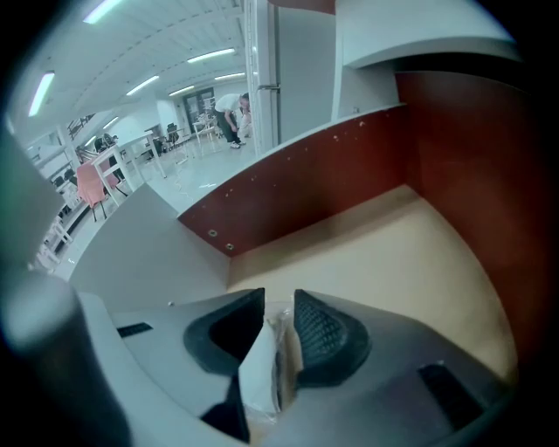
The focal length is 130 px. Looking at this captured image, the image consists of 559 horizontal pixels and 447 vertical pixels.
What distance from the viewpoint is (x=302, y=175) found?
111mm

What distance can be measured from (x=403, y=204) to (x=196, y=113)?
460.7 centimetres

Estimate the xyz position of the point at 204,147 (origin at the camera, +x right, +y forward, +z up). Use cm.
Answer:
(-206.3, 291.2, 207.9)

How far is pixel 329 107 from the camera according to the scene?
0.320m

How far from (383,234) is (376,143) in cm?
8.6

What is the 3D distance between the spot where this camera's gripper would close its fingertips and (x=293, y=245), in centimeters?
5.8

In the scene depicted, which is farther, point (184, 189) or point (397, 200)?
point (184, 189)

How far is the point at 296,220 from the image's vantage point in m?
0.149

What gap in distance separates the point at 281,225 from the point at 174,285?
0.135m

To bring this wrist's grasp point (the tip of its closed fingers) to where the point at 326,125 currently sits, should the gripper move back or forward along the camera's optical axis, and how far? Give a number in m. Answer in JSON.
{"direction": "back", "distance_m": 0.020}

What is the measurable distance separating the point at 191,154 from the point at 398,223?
12.062 ft

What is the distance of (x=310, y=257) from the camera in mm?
134

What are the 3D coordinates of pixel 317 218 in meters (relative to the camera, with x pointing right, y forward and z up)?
(0.041, 0.151, 0.008)

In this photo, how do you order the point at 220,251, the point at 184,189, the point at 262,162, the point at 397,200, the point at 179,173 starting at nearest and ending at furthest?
the point at 262,162, the point at 397,200, the point at 220,251, the point at 184,189, the point at 179,173

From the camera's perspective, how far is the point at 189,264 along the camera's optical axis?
5.10 inches

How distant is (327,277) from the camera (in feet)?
0.378

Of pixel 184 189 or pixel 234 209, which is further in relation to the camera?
pixel 184 189

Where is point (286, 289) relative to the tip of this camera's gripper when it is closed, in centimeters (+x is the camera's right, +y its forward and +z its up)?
(1.1, 2.1, -1.3)

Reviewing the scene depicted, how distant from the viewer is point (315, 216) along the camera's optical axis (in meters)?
0.148

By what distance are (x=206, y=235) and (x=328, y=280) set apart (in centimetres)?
14.9

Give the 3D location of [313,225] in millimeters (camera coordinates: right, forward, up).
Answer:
(36, 155, -1)

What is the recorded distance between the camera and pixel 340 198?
13.3 cm

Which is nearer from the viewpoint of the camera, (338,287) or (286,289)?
(338,287)

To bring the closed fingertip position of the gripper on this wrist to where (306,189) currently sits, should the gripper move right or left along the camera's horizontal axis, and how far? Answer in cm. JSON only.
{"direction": "right", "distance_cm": 3.0}

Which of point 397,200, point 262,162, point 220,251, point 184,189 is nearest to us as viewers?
point 262,162

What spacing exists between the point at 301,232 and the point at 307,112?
0.394 meters

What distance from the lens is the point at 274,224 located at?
0.151 metres
